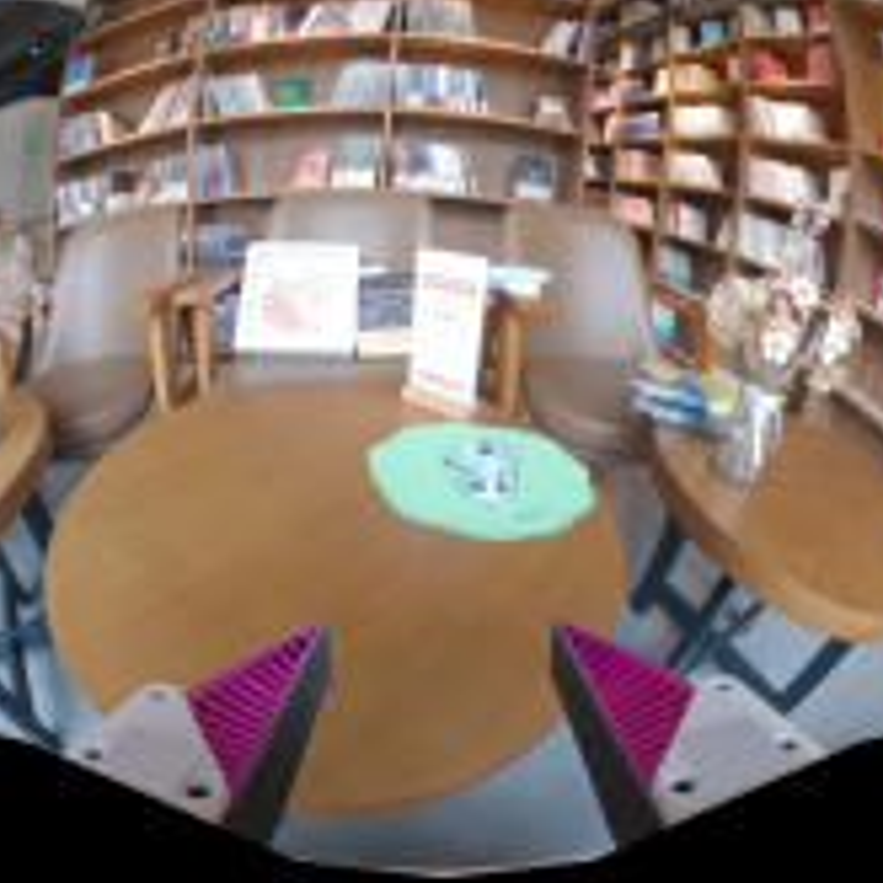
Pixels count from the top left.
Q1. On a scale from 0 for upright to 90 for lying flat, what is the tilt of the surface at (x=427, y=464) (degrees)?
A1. 89 deg.

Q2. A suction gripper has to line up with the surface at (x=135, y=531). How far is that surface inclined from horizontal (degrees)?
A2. 0 deg.

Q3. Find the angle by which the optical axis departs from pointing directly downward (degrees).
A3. 60 deg.

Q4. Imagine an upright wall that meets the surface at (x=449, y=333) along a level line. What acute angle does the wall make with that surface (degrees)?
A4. 0 deg.

